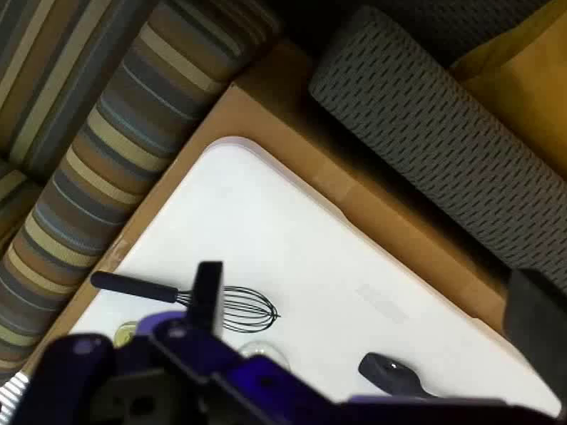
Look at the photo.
Prompt: Could you estimate how far the spot at pixel (175,43) is from the camera?
[A] 0.304 m [B] 0.654 m [C] 1.408 m
Response: B

Prompt: does the spot at pixel (309,329) sit further than 0.56 m away from the lens
[A] Yes [B] No
Response: A

Prompt: What's the distance to the spot at pixel (387,289) from the camera position?
[A] 0.684 m [B] 0.333 m [C] 0.162 m
Response: A

Prompt: For this image, is the spot at pixel (502,23) less than 2 m away from the camera?
[A] Yes [B] No
Response: A

Prompt: Tell me the distance from the viewpoint to the spot at pixel (467,373).
[A] 0.725 m [B] 1.129 m
Response: A

Prompt: depth of the spot at pixel (83,31)
[A] 0.841 m [B] 1.706 m [C] 0.415 m
Response: A

